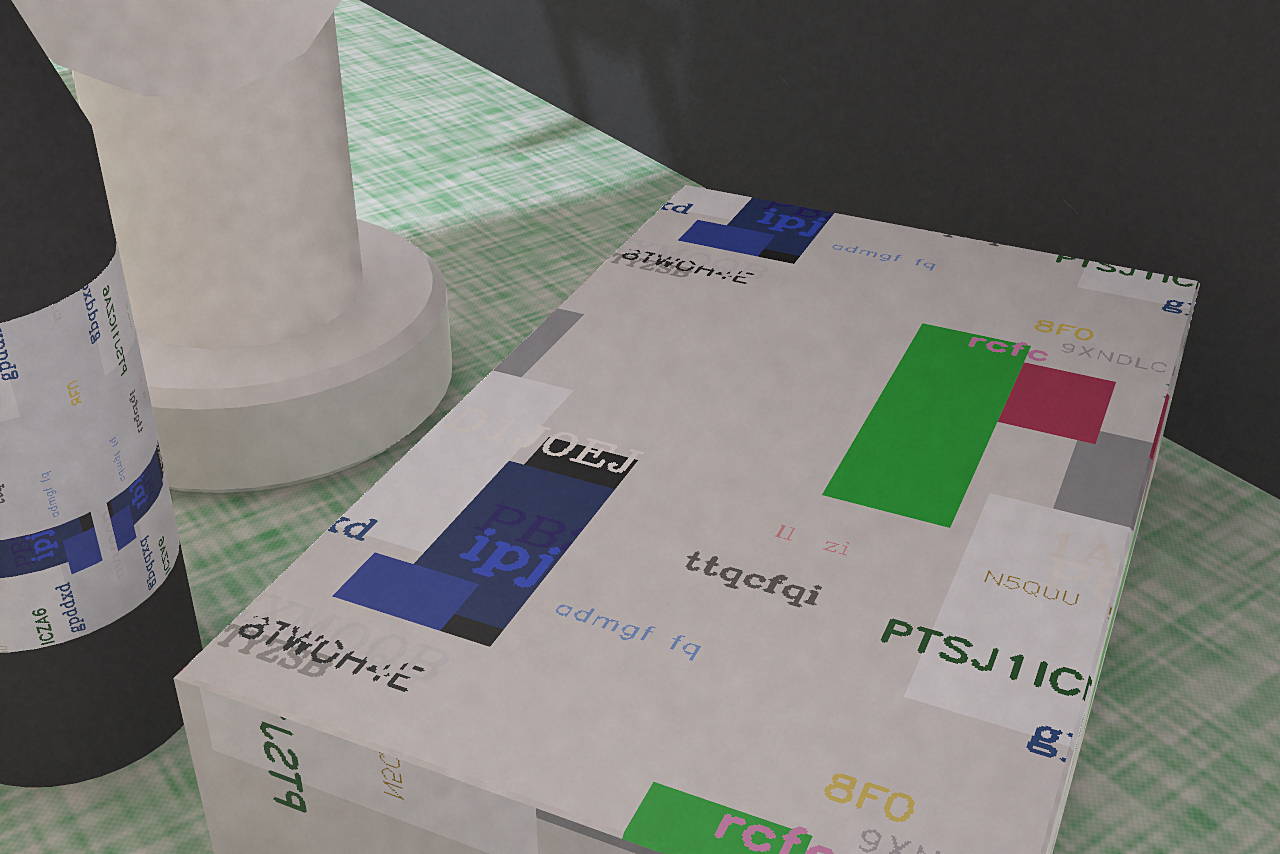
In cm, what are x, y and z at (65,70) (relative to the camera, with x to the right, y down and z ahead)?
(-28.0, -17.4, 70.7)

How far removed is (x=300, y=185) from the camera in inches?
15.79

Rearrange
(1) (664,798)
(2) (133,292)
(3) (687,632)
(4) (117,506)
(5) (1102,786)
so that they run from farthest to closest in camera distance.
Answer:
(2) (133,292)
(5) (1102,786)
(4) (117,506)
(3) (687,632)
(1) (664,798)

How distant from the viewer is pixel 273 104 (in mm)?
385

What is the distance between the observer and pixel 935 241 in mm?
414

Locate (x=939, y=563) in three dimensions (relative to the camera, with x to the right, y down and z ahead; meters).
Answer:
(0.060, 0.027, 0.292)

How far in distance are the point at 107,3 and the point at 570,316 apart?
0.134 metres

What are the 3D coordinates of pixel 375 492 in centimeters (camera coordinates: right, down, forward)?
(-5.7, 1.4, 31.1)

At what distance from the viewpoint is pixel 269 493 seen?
417 mm

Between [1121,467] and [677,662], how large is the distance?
0.118 m

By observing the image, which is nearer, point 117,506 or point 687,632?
point 687,632

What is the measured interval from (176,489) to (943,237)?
231 mm

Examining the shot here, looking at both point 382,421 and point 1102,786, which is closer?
point 1102,786

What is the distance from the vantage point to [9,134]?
0.839 feet

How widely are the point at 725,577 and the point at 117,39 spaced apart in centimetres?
19.8

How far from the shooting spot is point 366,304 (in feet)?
1.438

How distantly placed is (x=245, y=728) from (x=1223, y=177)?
11.61 inches

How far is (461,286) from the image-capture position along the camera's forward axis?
20.58 inches

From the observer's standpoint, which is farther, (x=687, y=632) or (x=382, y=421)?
(x=382, y=421)

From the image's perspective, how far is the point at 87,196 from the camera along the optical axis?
27.4cm

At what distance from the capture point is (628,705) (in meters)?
0.258

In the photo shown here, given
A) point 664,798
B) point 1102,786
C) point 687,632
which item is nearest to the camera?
point 664,798

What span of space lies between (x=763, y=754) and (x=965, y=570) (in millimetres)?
67
